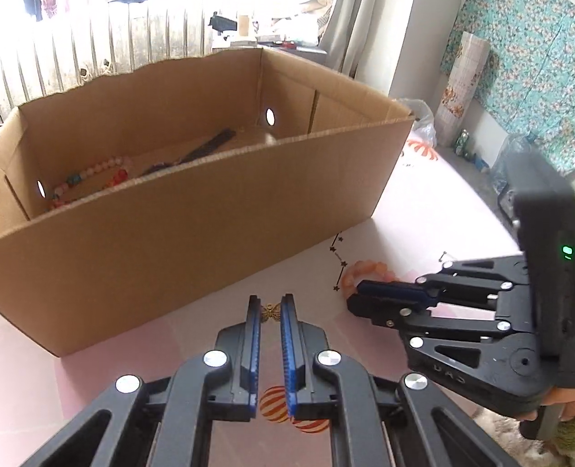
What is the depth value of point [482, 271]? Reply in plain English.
Along the camera's viewing axis, point [482, 271] is 169 millimeters out.
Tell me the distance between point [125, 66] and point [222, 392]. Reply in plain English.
Straight-line distance, point [125, 66] to point [222, 392]: 2529 millimeters.
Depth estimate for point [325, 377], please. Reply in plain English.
The distance from the camera to point [325, 377] is 78 millimeters.
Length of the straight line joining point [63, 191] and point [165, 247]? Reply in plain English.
Between point [63, 191] and point [165, 247], the distance is 228 millimeters.
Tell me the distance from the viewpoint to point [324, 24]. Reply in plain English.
The camera sees point [324, 24] at a depth of 1451 millimeters.
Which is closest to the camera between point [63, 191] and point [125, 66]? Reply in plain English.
In the depth comparison of point [63, 191] and point [125, 66], the closer one is point [63, 191].
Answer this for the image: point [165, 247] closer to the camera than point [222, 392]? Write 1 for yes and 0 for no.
0
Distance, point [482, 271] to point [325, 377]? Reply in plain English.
Straight-line distance, point [482, 271] to point [325, 377]: 161 millimeters.
